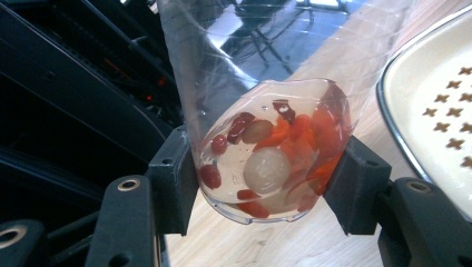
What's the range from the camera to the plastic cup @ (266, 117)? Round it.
Approx. 3 in
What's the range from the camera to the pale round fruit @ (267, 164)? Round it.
Approx. 3 in
